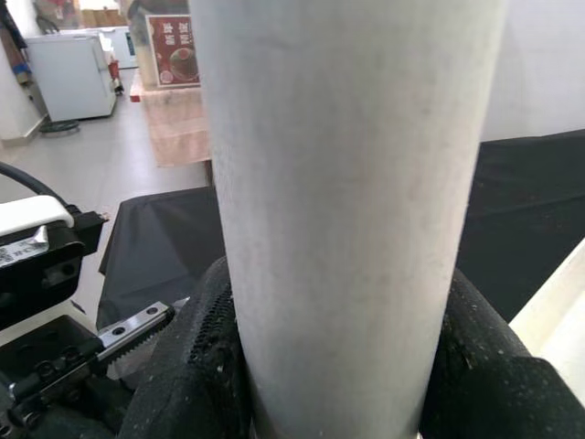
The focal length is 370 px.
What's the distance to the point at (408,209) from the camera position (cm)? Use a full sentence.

The estimated depth of the point at (408,209) from the camera is 5.5 cm.

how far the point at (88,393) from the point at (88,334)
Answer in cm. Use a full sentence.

The actual distance between the point at (88,393) and the point at (88,334) is close to 2.7 cm.

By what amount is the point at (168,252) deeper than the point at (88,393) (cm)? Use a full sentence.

How much farther the point at (168,252) is than the point at (88,393) from the camera: 36.6 cm.

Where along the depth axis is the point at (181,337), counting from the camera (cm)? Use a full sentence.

Along the camera's viewing axis, the point at (181,337) is 6.2 cm out.

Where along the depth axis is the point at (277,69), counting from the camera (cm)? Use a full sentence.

The point at (277,69) lies at roughly 4.7 cm from the camera.

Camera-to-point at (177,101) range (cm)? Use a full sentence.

The point at (177,101) lies at roughly 95.5 cm from the camera.

